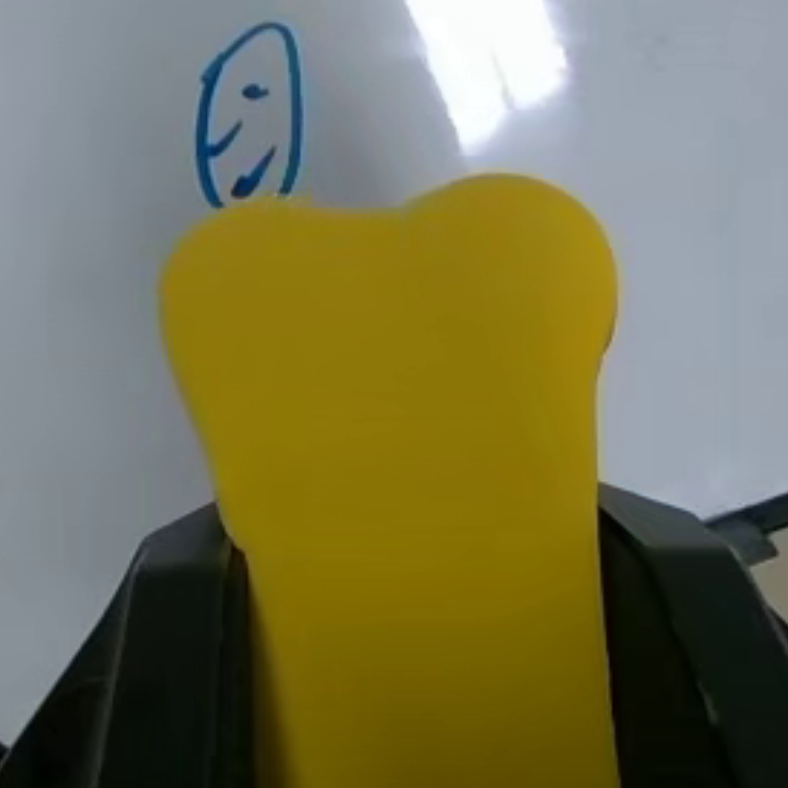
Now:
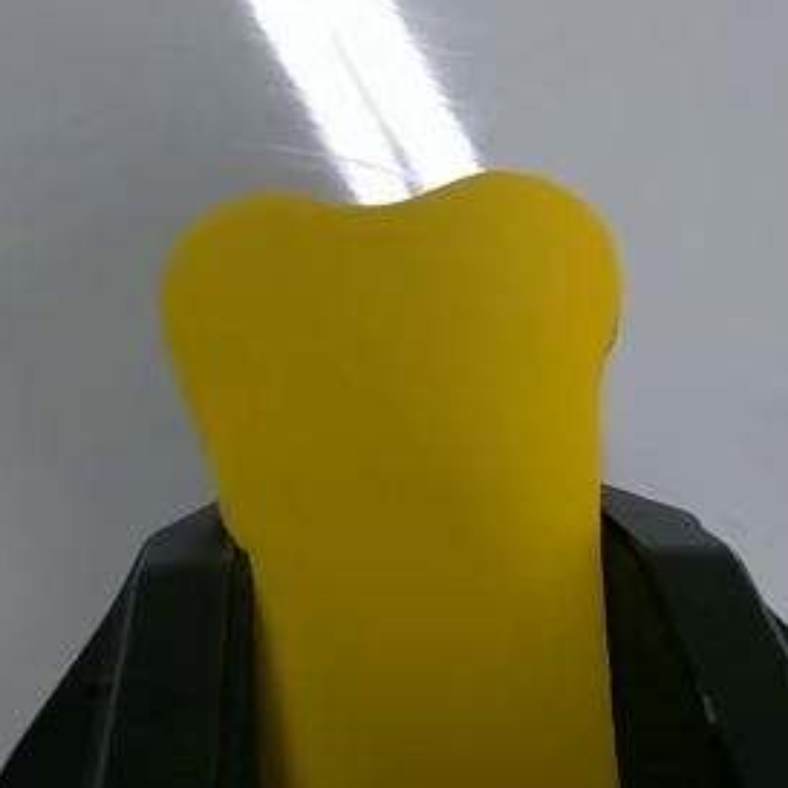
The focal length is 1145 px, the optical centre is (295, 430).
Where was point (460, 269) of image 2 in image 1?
moved
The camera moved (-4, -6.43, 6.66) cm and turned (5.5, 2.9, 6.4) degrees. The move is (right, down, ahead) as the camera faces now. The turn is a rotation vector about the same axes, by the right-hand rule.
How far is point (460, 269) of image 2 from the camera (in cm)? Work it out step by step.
Same point in image 1: it moved, so can't triangulate
Depth ≈ 8.4 cm
